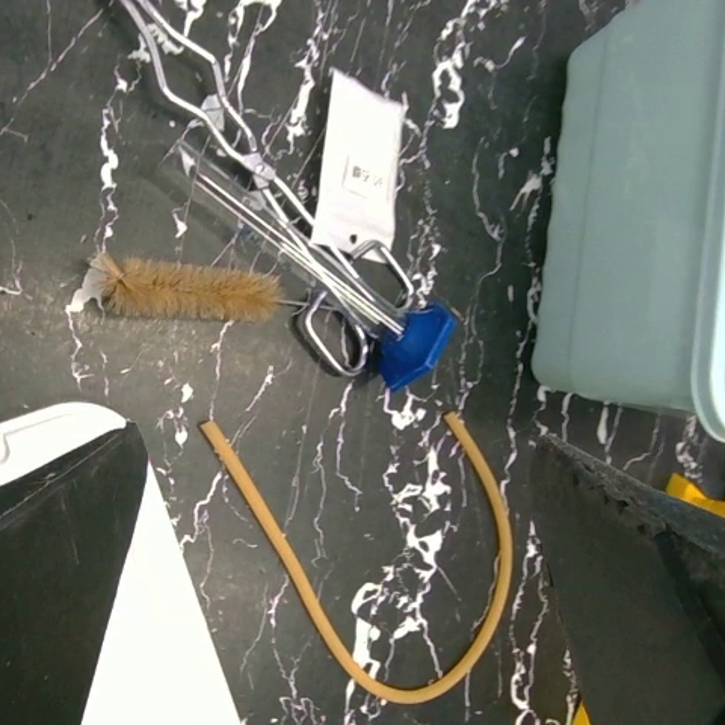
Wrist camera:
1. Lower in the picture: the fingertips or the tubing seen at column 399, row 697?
In the picture, the tubing seen at column 399, row 697 appears lower than the fingertips.
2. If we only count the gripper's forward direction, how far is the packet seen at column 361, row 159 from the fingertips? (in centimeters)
To be level with the packet seen at column 361, row 159, the gripper must still advance 24.4 centimeters.
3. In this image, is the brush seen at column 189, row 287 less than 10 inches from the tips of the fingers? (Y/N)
Y.
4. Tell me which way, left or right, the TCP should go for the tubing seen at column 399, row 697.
To bring the tool in line with the tubing seen at column 399, row 697, nudge it right.
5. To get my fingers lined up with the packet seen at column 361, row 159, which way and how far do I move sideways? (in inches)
To be in line with the packet seen at column 361, row 159, the fingertips should slide 0.5 inches to the right.
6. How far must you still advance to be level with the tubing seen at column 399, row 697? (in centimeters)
For the fingertips to be even with the tubing seen at column 399, row 697, the arm must advance 1.7 centimeters.
